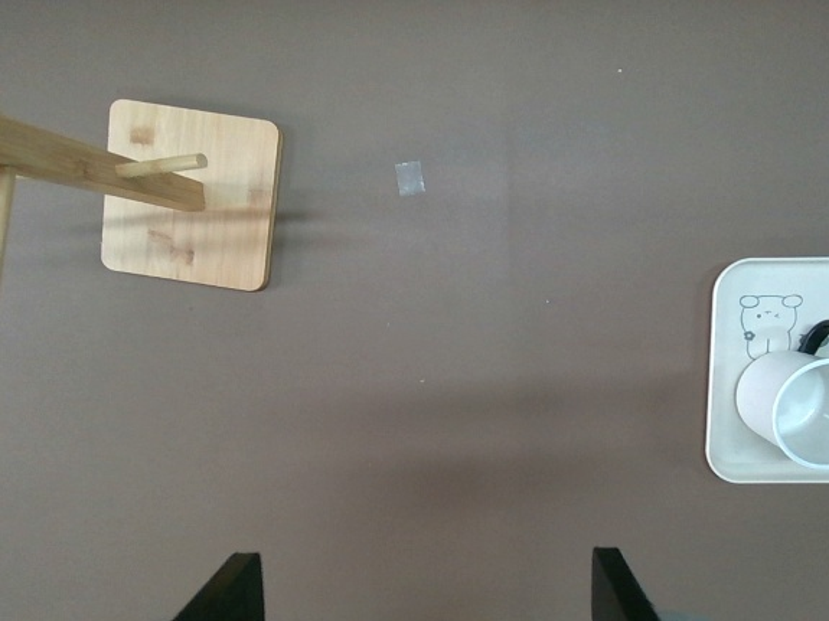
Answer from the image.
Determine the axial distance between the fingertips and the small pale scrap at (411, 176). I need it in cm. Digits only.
38.0
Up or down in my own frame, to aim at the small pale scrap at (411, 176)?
up
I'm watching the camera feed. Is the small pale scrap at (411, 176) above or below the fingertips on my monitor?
above
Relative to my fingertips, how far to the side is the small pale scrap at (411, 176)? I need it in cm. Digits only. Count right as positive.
-4.1
